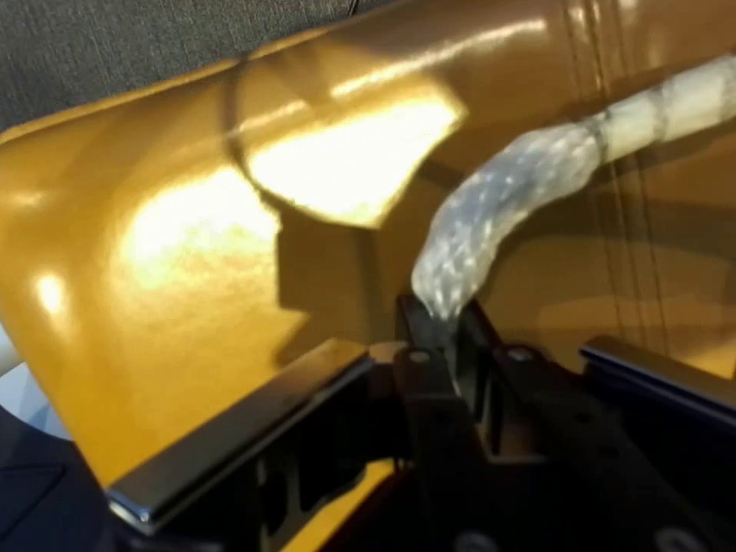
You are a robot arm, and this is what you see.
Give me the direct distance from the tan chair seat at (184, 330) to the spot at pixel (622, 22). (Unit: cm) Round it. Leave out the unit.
17

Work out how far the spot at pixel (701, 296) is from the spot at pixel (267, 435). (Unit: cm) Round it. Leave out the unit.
13

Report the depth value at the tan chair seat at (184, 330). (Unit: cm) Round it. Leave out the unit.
20

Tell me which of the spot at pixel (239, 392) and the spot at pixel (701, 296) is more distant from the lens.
spot at pixel (239, 392)

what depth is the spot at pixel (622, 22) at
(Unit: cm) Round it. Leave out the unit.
15

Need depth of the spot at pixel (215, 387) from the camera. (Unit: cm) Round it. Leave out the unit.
21

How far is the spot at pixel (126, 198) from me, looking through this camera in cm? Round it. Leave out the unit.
19

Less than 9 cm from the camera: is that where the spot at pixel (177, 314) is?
no

